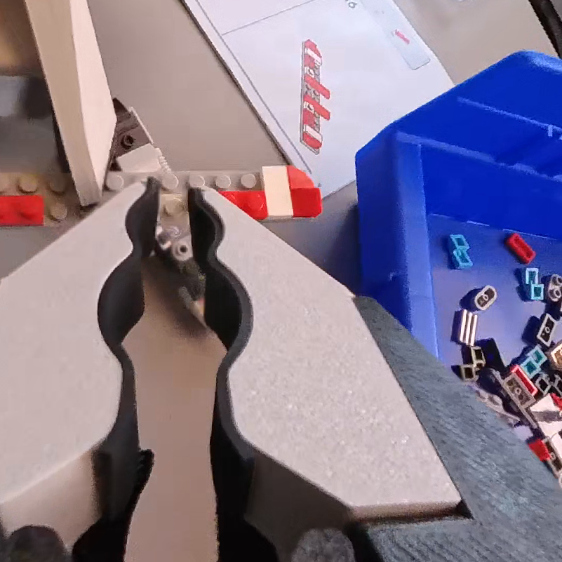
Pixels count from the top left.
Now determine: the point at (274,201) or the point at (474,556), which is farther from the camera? Looking at the point at (274,201) and the point at (474,556), the one further back is the point at (274,201).
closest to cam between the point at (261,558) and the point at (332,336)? Between the point at (332,336) and the point at (261,558), the nearer to the camera turns out to be the point at (332,336).
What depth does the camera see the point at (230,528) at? The distance between the lens and the point at (230,528) is 21.9 cm.
